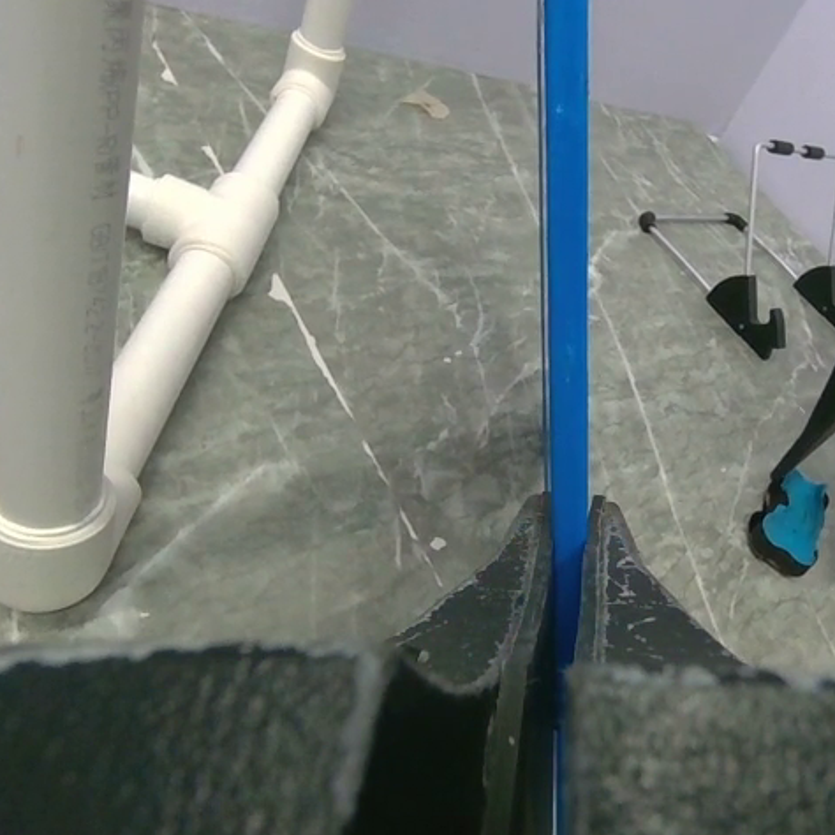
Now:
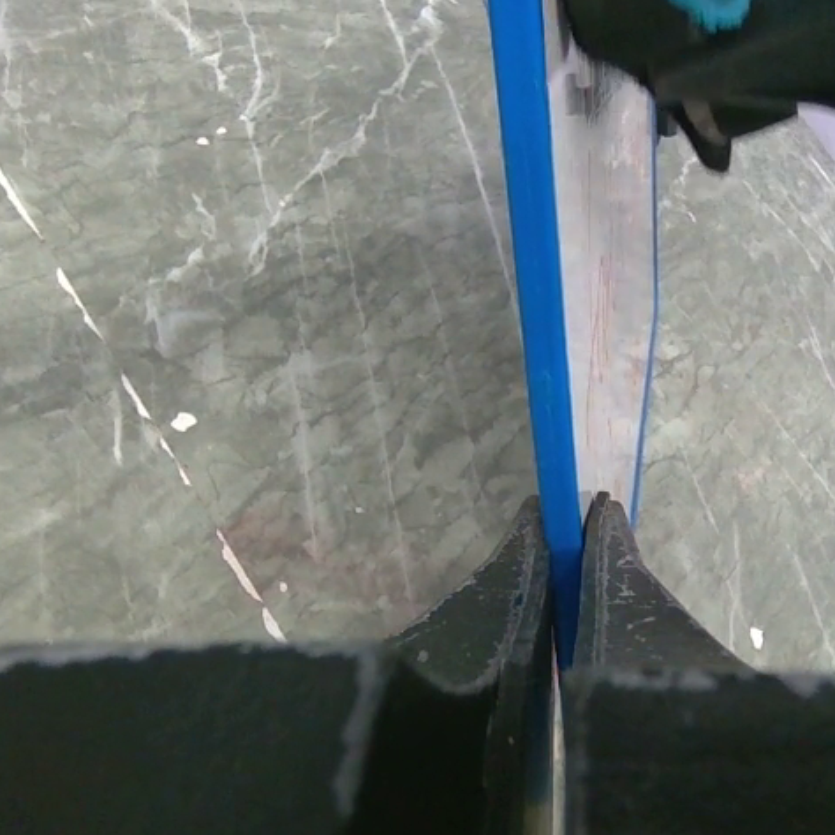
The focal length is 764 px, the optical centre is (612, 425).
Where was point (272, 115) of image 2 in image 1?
[489, 342]
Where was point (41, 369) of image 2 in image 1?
[354, 503]
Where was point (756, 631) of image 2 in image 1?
out of view
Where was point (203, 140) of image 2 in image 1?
[447, 359]
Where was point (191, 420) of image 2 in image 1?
[442, 542]
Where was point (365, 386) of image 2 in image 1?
hidden
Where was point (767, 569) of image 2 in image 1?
out of view
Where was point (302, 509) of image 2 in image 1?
hidden
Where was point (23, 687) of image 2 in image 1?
on the gripper
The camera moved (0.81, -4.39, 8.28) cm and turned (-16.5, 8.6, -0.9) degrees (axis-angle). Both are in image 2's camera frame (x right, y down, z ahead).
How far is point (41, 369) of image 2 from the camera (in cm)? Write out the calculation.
Match in image 1: (354, 503)
Lens distortion: too large to triangulate
Depth ≈ 22.0 cm
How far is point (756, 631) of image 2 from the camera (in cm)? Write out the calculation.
Match in image 1: out of view, so can't triangulate
Depth ≈ 34.3 cm
